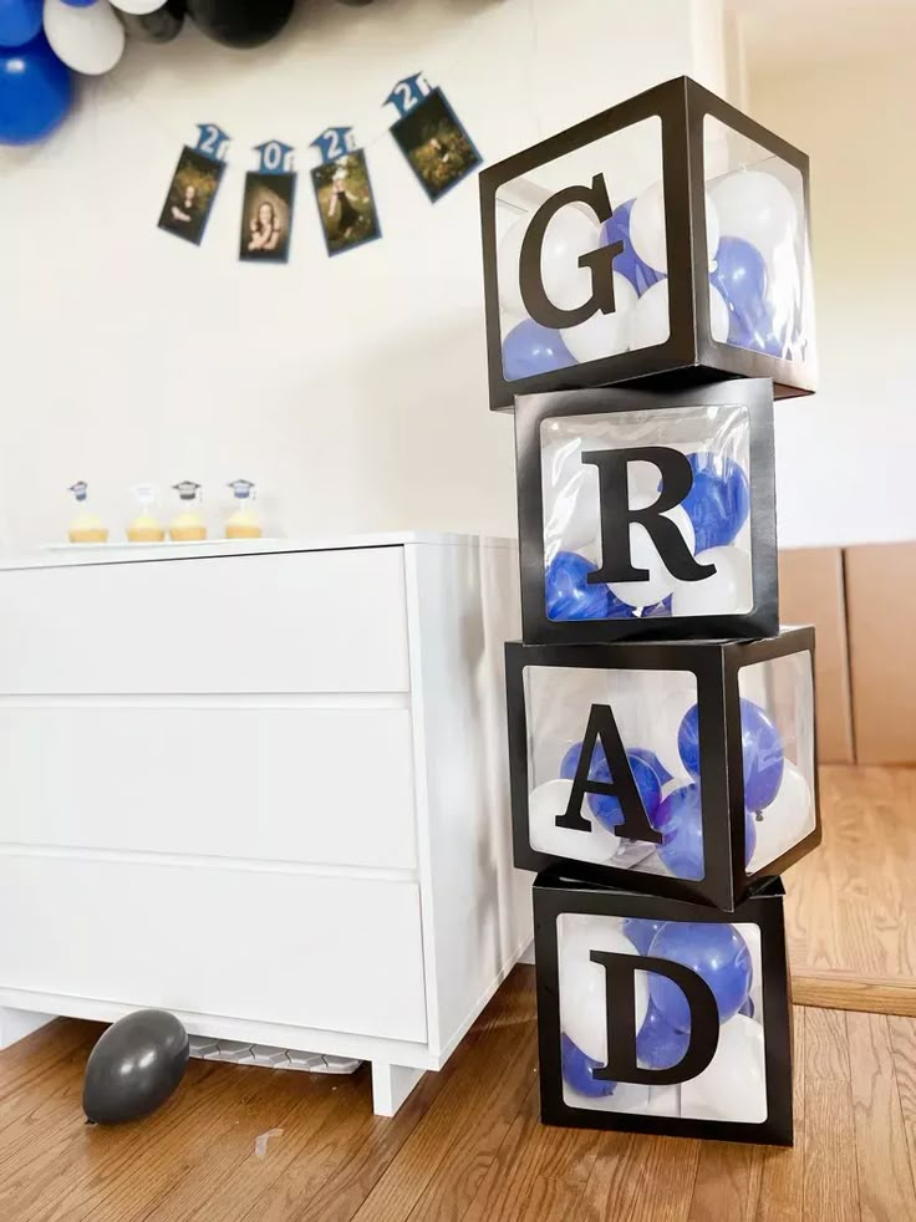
[request] Looking at this photo, what's the depth of the stacked balloon box seen at (652, 602) in metres?
[reply] 1.66m
[request] Along the viewing direction, how far away is the black deflated balloon seen at (135, 1067) in metres?
[reply] 1.79m
[request] Seen from the camera, which is farther off, the clear balloon box seen at (650, 251) or the banner number card seen at (344, 192)?
[reply] the banner number card
[request] What distance is the spot at pixel (70, 943) from the camera at in metres?
[reply] 1.99m
